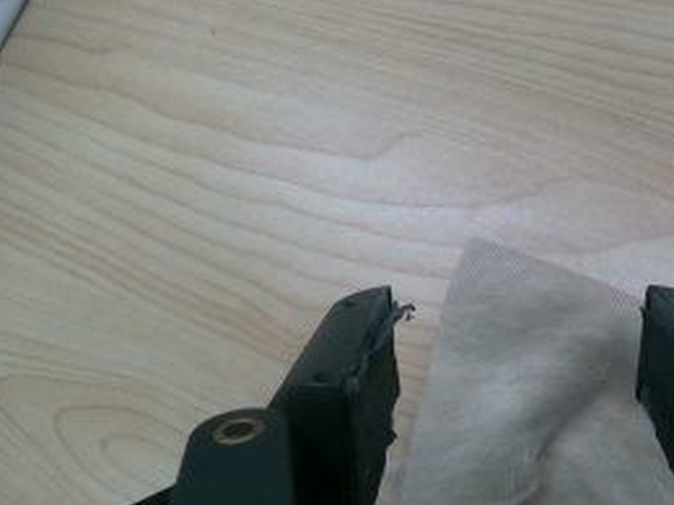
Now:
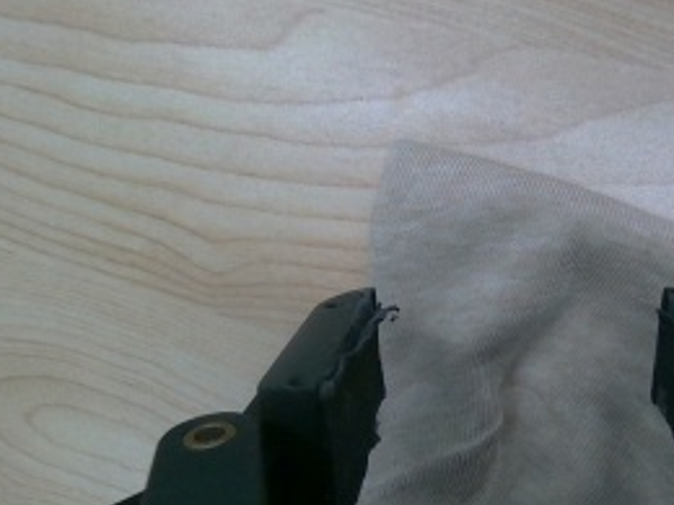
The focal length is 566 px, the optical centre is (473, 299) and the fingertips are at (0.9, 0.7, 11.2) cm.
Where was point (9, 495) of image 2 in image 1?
out of view
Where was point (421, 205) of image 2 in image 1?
[488, 292]
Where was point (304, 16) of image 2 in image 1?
[403, 138]
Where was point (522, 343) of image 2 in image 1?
[560, 418]
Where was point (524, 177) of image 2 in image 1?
[576, 278]
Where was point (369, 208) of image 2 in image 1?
[438, 293]
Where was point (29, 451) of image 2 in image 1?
[97, 476]
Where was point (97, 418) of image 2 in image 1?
[164, 452]
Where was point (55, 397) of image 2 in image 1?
[132, 428]
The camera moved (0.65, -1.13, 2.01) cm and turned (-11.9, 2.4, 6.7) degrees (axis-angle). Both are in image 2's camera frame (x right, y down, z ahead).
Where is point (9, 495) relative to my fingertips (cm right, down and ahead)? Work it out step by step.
In image 1: out of view, so can't triangulate
Depth by eye ≈ 16.3 cm
Right of the camera = (x − centre x) × depth ÷ focal length = (9 − 473) × 16.3 ÷ 566 = -13.4 cm
Down from the camera = (y − centre y) × depth ÷ focal length = (495 − 299) × 16.3 ÷ 566 = 5.6 cm
From the fingertips = (right, down, depth) − fingertips = (-13.4, 5.6, 16.3) − (0.9, 0.7, 11.2) = (-14.3, 4.9, 5.1) cm
Would the fingertips close on that exact spot? no
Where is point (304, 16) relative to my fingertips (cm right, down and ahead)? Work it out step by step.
In image 1: (403, 138)
Lens distortion: small
Corrected for the turn = (403, 138) rotated by (11.9, -2.4, -6.7) degrees = (344, 11)
Shift in x = 344 − 304 = 40 px
Pixels from centre = 344 − 473 = -129 px
Depth = (focal length × move right − pixels from centre × move ahead) ÷ shift = (566 × 0.65 − (-129) × 2.01) ÷ 40 = (367.9 − (-259.29)) ÷ 40 = 627.19 ÷ 40 = 15.7 cm
Right of the camera = (x − centre x) × depth ÷ focal length = (304 − 473) × 15.7 ÷ 566 = -4.7 cm
Down from the camera = (y − centre y) × depth ÷ focal length = (16 − 299) × 15.7 ÷ 566 = -7.8 cm
From the fingertips = (right, down, depth) − fingertips = (-4.7, -7.8, 15.7) − (0.9, 0.7, 11.2) = (-5.6, -8.5, 4.5) cm
Would the fingertips close on that exact spot? no
